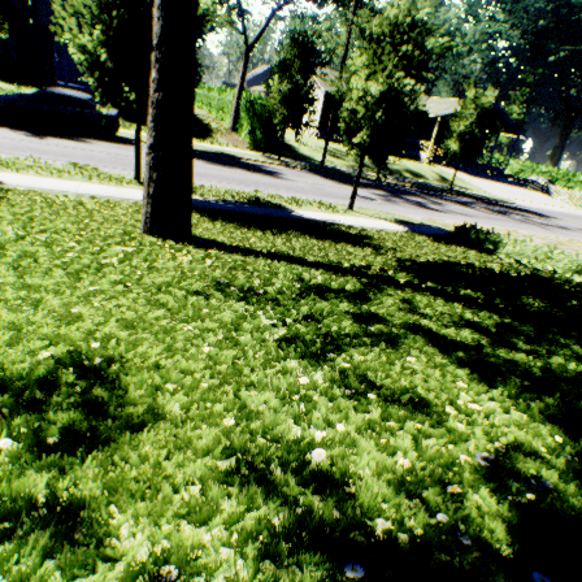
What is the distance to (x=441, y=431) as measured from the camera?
2.56 m

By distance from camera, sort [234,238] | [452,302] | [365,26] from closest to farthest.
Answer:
1. [452,302]
2. [234,238]
3. [365,26]

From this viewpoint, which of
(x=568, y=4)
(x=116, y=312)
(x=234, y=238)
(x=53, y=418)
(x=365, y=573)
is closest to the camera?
(x=365, y=573)

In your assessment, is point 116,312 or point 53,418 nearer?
point 53,418

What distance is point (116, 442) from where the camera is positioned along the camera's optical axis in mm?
2039

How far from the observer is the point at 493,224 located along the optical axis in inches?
758

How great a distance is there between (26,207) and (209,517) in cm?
820

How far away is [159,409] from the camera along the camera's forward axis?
236cm

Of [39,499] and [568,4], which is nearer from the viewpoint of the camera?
[39,499]

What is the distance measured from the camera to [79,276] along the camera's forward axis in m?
4.58

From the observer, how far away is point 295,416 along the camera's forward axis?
2.50 meters

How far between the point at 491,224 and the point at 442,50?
360 inches

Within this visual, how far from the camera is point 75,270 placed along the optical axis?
4.76 metres

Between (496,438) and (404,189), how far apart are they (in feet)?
80.4

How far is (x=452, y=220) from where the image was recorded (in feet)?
58.7

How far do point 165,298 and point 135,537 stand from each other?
2803 mm

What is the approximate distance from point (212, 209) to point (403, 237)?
5538 millimetres

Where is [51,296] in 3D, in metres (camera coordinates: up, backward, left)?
(-0.06, -3.77, 2.12)

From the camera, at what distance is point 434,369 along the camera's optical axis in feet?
11.0

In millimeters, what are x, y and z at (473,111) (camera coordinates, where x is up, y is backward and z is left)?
(10884, -25757, -11172)

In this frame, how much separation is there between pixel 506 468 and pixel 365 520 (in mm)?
919

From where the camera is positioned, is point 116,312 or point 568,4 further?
point 568,4

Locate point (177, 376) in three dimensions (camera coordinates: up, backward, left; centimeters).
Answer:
(-56, -271, 74)
